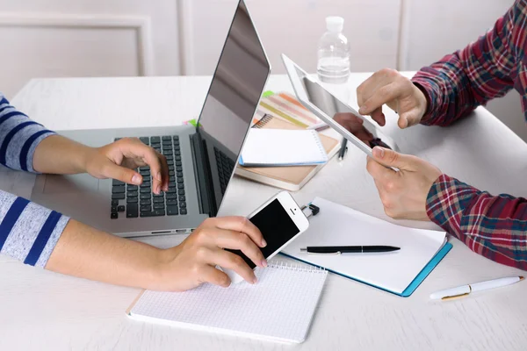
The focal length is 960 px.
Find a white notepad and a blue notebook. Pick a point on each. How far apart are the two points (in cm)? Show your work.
White notepad: pixel (242, 305), depth ≈ 102.8 cm
Blue notebook: pixel (370, 264), depth ≈ 109.4 cm
Offset across the image ≈ 14.9 cm
Depth offset = 109.4 - 102.8 = 6.6 cm
Distance = √(offset across the image² + depth offset²) = √(14.9² + 6.6²) = 16.3 cm
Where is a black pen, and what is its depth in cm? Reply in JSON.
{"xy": [349, 249], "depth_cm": 111.2}
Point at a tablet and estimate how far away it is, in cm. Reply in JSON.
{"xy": [335, 108], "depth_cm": 124.0}
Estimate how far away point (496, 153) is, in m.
1.346
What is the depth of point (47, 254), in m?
1.065
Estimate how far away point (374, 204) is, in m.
1.225
